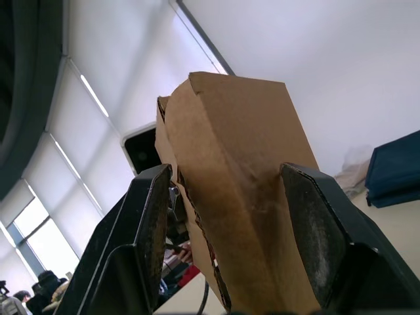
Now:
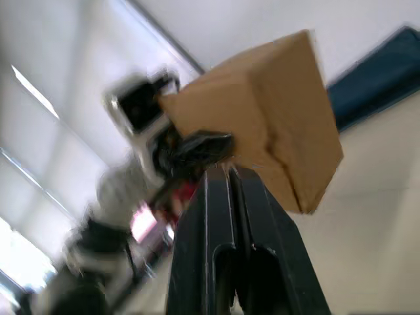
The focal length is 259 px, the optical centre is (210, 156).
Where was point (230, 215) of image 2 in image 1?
on the gripper
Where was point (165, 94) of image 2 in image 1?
moved
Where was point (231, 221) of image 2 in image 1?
on the gripper
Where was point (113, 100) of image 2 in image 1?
moved
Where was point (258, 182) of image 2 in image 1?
on the gripper
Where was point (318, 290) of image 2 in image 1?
on the gripper
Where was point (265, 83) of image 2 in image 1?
moved
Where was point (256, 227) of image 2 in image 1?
on the gripper
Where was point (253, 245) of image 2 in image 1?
on the gripper
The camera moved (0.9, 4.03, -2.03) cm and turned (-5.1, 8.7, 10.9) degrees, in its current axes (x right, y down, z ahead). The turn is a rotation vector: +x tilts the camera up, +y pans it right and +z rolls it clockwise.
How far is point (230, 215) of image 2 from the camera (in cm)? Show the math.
In image 1: it moves with the camera, so can't triangulate
Estimated depth ~ 6.5 cm
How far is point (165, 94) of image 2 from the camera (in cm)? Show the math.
In image 1: it moved, so can't triangulate
Estimated depth ~ 22.2 cm
